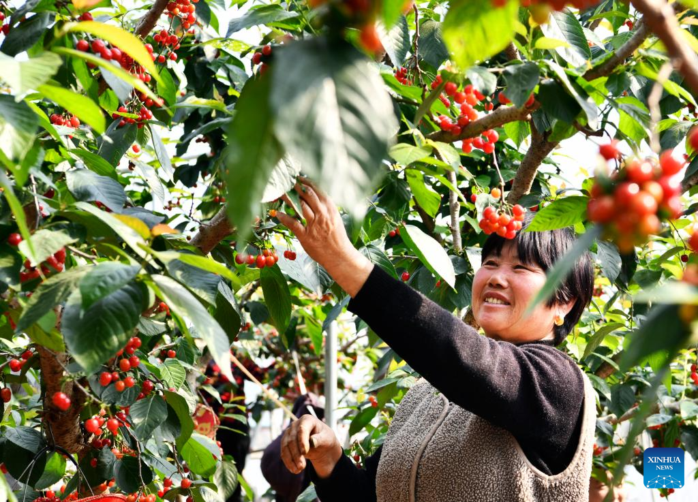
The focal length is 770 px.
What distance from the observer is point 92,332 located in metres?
0.82

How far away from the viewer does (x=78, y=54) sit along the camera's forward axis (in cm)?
78

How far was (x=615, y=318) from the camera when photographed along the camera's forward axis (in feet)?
9.09

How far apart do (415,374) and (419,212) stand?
613mm

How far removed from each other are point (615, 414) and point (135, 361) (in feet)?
6.24

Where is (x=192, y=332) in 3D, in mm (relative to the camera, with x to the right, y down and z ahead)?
(-510, 267, 2504)

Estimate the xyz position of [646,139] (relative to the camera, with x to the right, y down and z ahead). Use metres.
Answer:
(0.64, -0.24, 1.65)

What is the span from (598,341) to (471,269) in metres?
0.44

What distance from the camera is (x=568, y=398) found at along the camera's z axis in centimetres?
138

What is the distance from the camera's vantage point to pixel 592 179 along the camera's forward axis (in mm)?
1696

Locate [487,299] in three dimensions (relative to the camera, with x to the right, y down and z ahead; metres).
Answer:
(0.29, 0.10, 1.62)

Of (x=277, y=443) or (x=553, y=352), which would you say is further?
(x=277, y=443)

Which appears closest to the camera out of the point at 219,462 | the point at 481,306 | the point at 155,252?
the point at 155,252

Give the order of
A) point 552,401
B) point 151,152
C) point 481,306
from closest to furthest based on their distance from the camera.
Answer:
point 552,401 → point 481,306 → point 151,152

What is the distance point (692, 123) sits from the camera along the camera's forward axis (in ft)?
6.03

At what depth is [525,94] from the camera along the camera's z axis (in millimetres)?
1068

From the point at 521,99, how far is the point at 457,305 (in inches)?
43.2

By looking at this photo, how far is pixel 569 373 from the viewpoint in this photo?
1410 mm

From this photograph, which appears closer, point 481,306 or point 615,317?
point 481,306

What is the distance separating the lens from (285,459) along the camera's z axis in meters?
1.64

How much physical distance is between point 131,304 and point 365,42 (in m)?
0.48

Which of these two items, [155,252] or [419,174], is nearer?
[155,252]

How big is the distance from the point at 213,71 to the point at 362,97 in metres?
2.21
